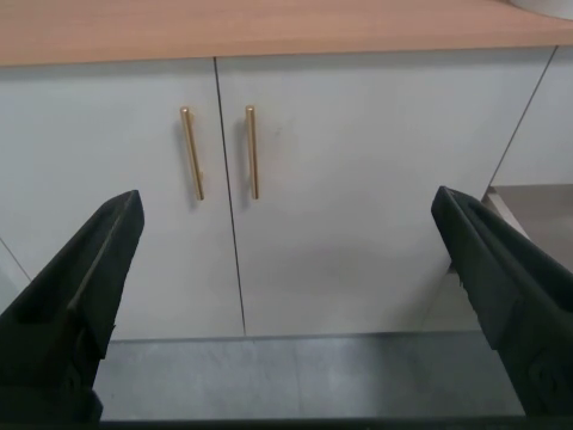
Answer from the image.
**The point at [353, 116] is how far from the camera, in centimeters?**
48.8 cm

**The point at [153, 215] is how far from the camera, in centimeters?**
57.9 cm

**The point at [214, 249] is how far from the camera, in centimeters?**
64.4 cm

